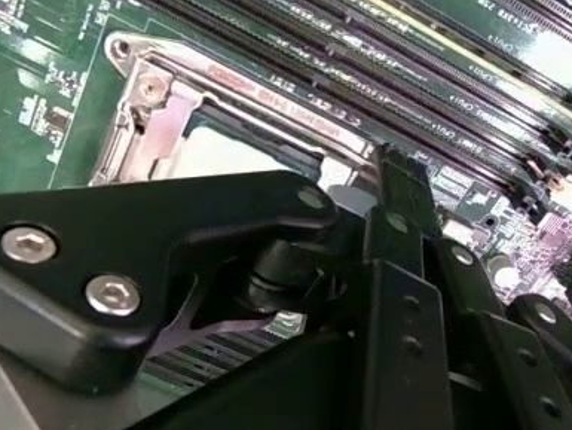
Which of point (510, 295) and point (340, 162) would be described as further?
point (510, 295)

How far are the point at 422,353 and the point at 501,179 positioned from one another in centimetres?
11.3

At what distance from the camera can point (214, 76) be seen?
0.17 m

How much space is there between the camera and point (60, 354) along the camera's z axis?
2.81 inches

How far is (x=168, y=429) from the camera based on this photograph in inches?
2.52

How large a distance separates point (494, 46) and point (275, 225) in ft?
0.32

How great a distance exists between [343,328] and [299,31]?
0.10 m

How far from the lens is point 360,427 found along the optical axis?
0.07 meters

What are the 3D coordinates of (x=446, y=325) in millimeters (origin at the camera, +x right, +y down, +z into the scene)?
(30, 20, 106)

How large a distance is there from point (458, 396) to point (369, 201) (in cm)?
5.8

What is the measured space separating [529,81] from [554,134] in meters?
0.02

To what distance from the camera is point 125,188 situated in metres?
0.09

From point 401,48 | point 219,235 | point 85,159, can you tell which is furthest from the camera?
point 85,159

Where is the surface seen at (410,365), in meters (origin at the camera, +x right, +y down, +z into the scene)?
(0.017, 0.020, 0.078)

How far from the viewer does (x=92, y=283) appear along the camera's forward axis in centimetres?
7.5

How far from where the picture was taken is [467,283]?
0.369 ft

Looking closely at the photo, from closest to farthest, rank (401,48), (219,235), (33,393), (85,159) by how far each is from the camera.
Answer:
(33,393) → (219,235) → (401,48) → (85,159)

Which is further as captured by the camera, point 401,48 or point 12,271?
point 401,48

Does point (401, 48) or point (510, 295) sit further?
point (510, 295)

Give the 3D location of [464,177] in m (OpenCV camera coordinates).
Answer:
(0.057, -0.012, 0.183)

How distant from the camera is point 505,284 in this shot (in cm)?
19.0

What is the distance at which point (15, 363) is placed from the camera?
7.4 centimetres

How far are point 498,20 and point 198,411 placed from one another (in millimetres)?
138
